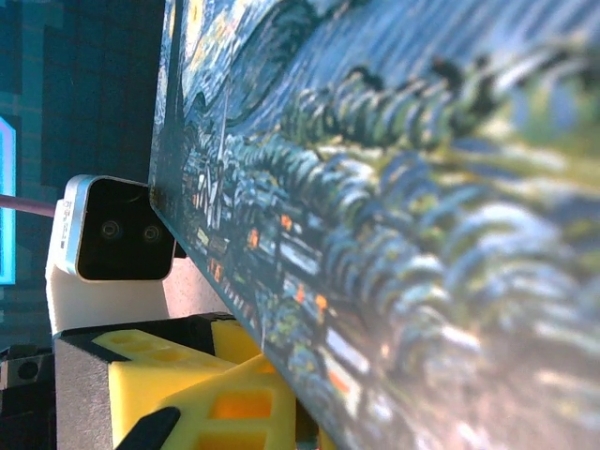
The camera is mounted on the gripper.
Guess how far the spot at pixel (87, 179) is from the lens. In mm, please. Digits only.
146

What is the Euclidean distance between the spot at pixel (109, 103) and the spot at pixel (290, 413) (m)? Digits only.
0.637

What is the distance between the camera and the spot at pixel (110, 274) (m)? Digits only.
0.149

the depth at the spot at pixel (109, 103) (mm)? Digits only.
574

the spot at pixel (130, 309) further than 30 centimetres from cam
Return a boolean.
false

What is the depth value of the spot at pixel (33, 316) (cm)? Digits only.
62.4

